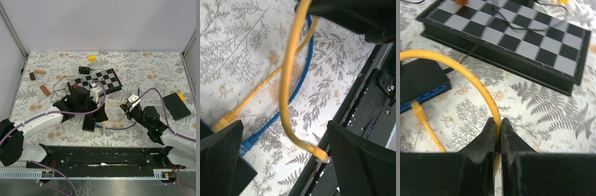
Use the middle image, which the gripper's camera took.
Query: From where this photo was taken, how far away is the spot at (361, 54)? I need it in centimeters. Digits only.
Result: 36.8
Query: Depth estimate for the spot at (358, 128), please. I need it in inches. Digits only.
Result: 13.9
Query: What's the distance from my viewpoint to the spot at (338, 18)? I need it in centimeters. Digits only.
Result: 16.7
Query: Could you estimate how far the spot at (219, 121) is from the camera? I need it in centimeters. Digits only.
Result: 21.9
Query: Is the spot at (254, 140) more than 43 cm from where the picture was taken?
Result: No
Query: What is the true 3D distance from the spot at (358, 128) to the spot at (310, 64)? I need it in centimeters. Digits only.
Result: 16.3
